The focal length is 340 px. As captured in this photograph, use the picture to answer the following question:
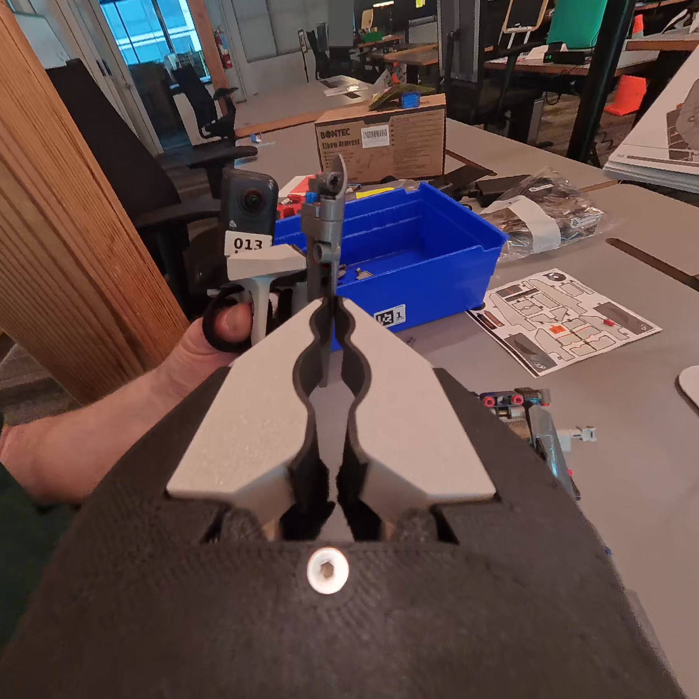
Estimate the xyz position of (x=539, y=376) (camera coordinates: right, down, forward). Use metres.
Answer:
(0.197, 0.027, 0.374)

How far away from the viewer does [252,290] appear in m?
0.189

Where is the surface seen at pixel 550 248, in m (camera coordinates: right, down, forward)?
(0.292, -0.151, 0.513)

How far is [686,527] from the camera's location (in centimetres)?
26.8

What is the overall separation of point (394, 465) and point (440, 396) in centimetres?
2.5

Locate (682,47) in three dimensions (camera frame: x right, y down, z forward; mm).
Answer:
(1349, -1236, 1413)

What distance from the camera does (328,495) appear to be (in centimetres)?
31.1

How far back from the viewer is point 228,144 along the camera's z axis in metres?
4.287

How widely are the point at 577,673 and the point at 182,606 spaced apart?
49mm

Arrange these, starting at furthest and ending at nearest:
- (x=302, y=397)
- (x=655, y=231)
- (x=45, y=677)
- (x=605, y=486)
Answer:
(x=655, y=231) → (x=605, y=486) → (x=302, y=397) → (x=45, y=677)

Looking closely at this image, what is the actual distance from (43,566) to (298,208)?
624 millimetres

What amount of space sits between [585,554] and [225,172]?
11.76 inches

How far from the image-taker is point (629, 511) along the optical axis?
0.278 meters

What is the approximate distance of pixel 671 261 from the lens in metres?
0.479

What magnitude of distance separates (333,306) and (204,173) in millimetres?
4630

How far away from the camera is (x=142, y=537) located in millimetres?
57

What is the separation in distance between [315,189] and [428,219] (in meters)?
0.451

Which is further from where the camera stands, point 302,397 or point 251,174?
point 251,174

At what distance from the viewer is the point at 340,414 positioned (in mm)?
370

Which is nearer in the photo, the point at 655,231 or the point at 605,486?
the point at 605,486

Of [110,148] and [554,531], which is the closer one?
[554,531]

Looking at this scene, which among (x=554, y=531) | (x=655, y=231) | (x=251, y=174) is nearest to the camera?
(x=554, y=531)

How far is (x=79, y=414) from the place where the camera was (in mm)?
328
